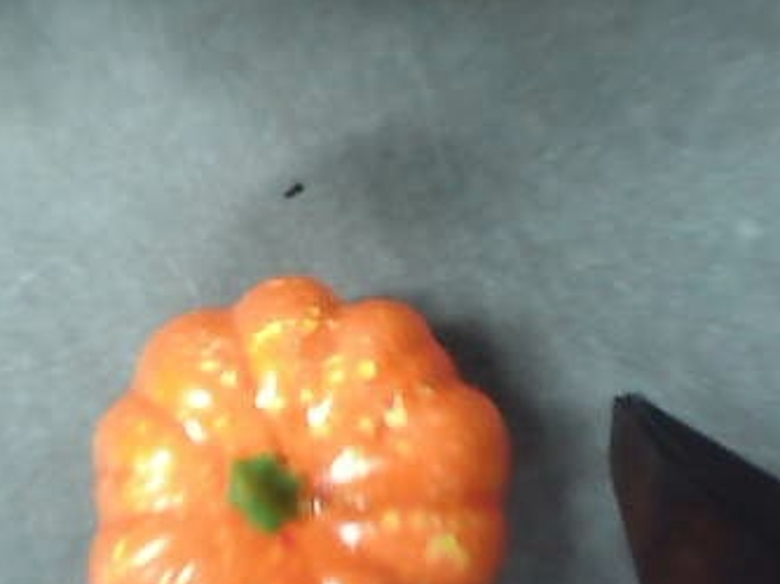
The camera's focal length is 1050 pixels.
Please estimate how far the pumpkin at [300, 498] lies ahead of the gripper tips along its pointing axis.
roughly 5.0 centimeters

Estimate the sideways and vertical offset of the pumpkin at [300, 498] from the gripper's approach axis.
right 0.3 centimeters, down 4.8 centimeters

